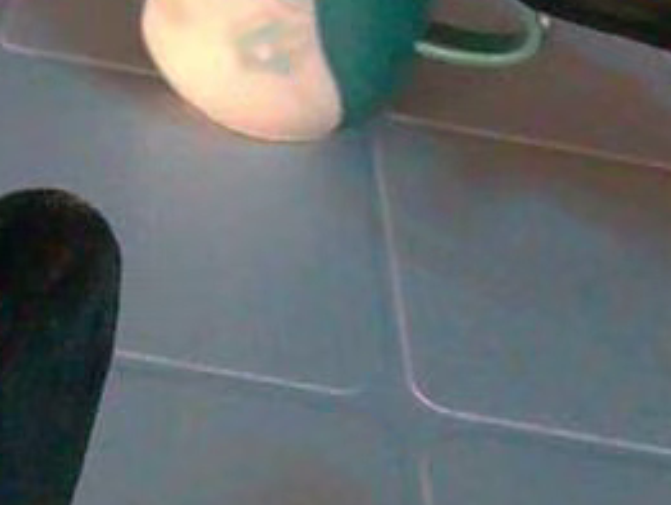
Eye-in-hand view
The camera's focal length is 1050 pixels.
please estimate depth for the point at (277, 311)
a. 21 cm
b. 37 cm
a. 21 cm
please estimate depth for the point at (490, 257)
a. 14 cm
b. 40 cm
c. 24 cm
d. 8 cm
c. 24 cm
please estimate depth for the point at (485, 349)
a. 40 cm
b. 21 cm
b. 21 cm
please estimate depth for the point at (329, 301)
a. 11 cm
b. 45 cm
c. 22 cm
c. 22 cm
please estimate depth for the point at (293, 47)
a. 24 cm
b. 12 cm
a. 24 cm
